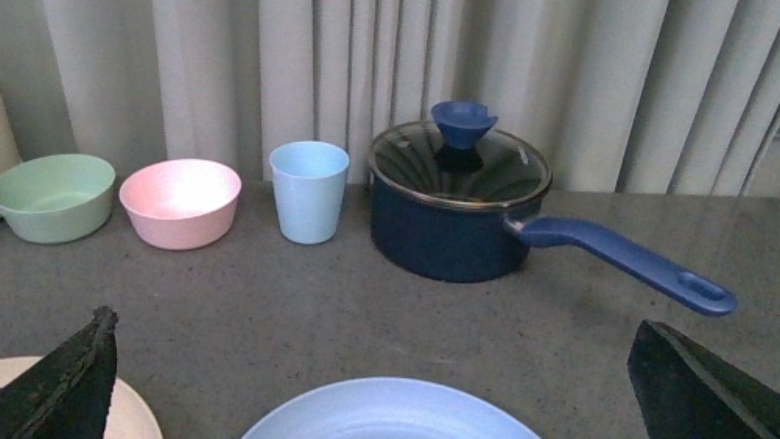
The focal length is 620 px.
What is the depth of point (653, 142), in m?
0.697
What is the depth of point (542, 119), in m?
0.705
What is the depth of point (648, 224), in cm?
64.9
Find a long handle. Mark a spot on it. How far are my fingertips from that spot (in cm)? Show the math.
Where the fingertips would meet: pixel (366, 338), depth ~ 10.0 cm
Long handle: pixel (679, 284), depth ~ 41.5 cm
Ahead = object depth - fingertip depth = 41.5 - 10.0 = 31.5 cm
Right of the fingertips ~ 23.6 cm
Down from the fingertips ~ 3.5 cm
Total distance = sqrt(ahead**2 + right**2 + down**2) = sqrt(31.5**2 + 23.6**2 + 3.5**2) = 39.5 cm
